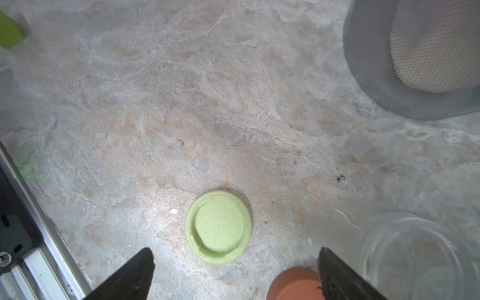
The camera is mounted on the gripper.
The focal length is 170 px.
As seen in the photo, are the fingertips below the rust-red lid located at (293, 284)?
no
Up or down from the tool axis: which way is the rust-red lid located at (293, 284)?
down
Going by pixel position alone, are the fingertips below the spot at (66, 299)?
no
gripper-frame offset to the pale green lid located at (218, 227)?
left by 0.7 inches, then down by 2.8 inches, then forward by 3.3 inches
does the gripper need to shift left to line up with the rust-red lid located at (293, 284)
no
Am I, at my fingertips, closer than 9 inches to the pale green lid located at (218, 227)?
yes
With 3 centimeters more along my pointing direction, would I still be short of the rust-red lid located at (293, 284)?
yes
